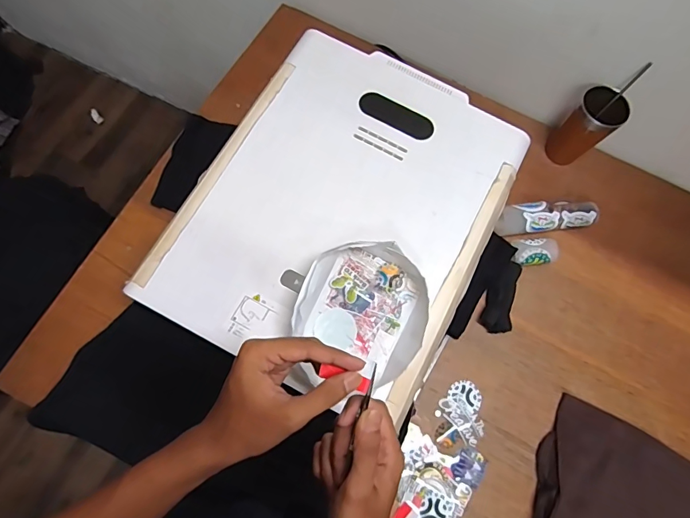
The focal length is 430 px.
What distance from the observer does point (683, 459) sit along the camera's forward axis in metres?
0.714

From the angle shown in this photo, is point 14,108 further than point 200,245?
Yes

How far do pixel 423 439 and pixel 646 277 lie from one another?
520mm

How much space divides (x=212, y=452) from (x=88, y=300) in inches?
19.81

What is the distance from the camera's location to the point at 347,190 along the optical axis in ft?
2.081

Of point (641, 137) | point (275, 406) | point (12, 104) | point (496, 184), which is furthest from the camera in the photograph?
point (12, 104)

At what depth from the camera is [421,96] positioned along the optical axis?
0.678m

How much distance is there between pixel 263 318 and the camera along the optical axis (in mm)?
566

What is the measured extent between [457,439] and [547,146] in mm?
595

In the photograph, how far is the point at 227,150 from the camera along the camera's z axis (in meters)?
0.638

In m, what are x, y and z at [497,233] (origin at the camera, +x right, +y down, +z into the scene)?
(0.278, -0.046, 0.790)

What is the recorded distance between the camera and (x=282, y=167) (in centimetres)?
63.3

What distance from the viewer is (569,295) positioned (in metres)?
0.784

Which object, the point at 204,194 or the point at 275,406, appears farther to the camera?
the point at 204,194

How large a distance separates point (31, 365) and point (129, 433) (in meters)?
0.217

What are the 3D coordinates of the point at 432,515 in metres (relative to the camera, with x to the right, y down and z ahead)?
(0.134, 0.392, 0.661)

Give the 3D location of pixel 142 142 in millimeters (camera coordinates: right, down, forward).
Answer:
(-801, -459, 1715)

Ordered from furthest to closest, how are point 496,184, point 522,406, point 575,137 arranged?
1. point 575,137
2. point 522,406
3. point 496,184

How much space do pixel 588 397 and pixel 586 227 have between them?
0.314m

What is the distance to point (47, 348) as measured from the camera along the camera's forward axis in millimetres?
683

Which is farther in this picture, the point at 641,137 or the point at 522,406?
the point at 641,137

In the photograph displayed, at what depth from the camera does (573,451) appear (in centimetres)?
67.7

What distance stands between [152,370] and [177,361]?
36mm
